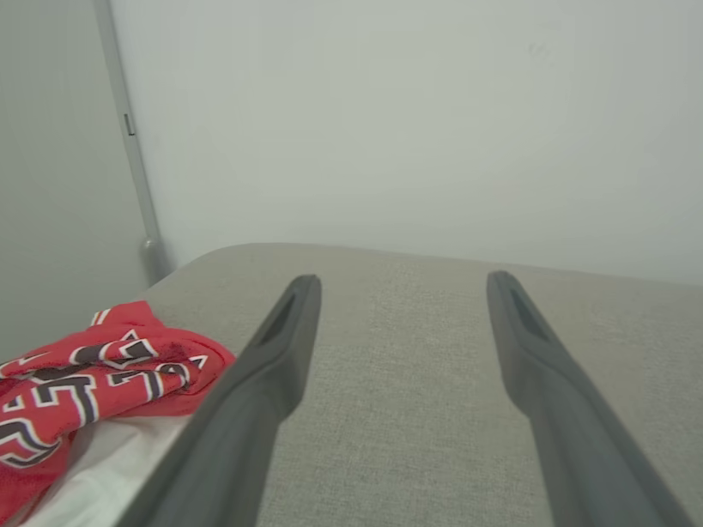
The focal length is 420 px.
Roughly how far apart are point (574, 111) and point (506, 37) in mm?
143

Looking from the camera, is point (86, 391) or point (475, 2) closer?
point (86, 391)

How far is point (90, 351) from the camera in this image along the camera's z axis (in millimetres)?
279

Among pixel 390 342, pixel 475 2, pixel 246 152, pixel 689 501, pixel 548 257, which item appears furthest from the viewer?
pixel 246 152

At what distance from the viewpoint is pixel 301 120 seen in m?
0.70

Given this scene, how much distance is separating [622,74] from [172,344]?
24.63 inches

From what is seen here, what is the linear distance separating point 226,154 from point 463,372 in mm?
610

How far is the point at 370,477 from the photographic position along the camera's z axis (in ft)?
0.82

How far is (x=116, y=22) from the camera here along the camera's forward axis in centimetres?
72.7

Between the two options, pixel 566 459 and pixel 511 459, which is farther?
pixel 511 459

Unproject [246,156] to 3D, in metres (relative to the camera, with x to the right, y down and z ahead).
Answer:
(-0.178, -0.185, 0.759)

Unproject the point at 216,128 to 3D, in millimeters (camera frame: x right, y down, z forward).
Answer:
(-226, -230, 752)

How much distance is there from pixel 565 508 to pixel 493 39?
0.64 m

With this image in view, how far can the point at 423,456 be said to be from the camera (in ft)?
0.84

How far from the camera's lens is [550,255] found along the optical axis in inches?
25.99

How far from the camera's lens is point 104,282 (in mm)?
788

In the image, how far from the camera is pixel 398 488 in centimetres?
24.0

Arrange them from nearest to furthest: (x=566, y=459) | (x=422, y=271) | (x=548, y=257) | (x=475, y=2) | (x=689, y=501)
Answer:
(x=566, y=459) → (x=689, y=501) → (x=422, y=271) → (x=475, y=2) → (x=548, y=257)

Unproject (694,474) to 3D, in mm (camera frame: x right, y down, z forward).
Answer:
(207, 130, 222)

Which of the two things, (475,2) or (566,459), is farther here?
(475,2)

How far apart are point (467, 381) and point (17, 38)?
0.70m

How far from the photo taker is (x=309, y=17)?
629 mm

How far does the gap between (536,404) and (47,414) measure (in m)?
0.26
